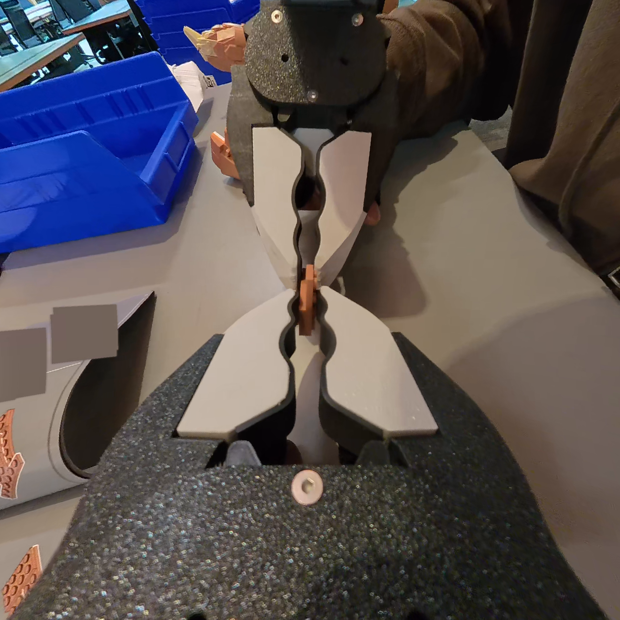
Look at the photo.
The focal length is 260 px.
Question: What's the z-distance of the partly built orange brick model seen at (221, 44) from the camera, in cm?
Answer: About 35.4 centimetres.

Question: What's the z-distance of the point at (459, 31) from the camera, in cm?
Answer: About 23.4 centimetres.

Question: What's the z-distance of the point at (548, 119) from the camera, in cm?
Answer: About 21.2 centimetres.

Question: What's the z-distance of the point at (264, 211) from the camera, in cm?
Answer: About 14.2 centimetres.

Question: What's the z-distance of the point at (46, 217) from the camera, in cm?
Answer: About 27.8 centimetres.

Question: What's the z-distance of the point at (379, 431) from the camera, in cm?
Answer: About 6.4 centimetres.

